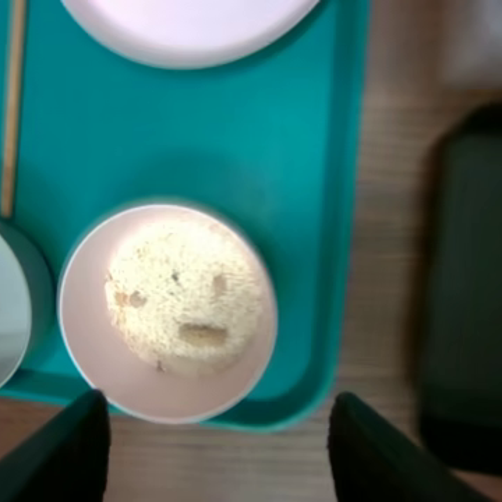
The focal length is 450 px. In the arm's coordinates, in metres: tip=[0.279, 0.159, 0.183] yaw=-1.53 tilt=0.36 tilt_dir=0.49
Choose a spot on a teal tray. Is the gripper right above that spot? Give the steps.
Teal tray: at (229, 137)
Spot straight below the gripper: (263, 286)
Offset right in the image ≈ -0.025 m
Offset up in the image ≈ 0.083 m
Image right, in the arm's axes = (cos(yaw), sin(yaw)) = (cos(-1.53), sin(-1.53)) = (0.041, -0.999)
Image up, in the arm's axes = (-sin(yaw), cos(yaw)) = (0.999, 0.041)
Move = offset right × image right + offset up × image up = -0.025 × (0.041, -0.999) + 0.083 × (0.999, 0.041) = (0.082, 0.028) m
Target = tip + move = (0.279, 0.159) + (0.082, 0.028) = (0.361, 0.187) m
Length of the move = √(0.082² + 0.028²) = 0.087 m
Lined up (within 0.02 m)? 0.087 ≥ 0.02, so no
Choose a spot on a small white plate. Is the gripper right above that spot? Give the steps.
Small white plate: at (170, 34)
Spot straight below the gripper: (263, 286)
Offset right in the image ≈ -0.060 m
Offset up in the image ≈ 0.144 m
Image right, in the arm's axes = (cos(yaw), sin(yaw)) = (cos(-1.53), sin(-1.53)) = (0.041, -0.999)
Image up, in the arm's axes = (-sin(yaw), cos(yaw)) = (0.999, 0.041)
Move = offset right × image right + offset up × image up = -0.060 × (0.041, -0.999) + 0.144 × (0.999, 0.041) = (0.141, 0.066) m
Target = tip + move = (0.279, 0.159) + (0.141, 0.066) = (0.420, 0.225) m
Length of the move = √(0.141² + 0.066²) = 0.156 m
Lined up (within 0.02 m)? 0.156 ≥ 0.02, so no
